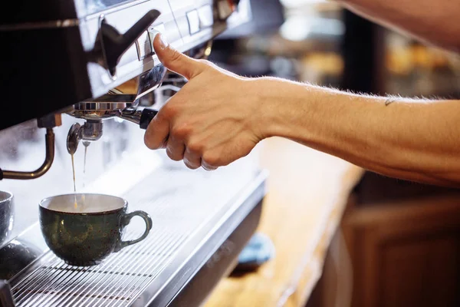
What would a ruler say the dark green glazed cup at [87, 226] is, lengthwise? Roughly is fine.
about 12 cm
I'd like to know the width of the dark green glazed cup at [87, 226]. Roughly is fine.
about 8 cm
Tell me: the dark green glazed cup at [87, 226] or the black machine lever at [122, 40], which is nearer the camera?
the black machine lever
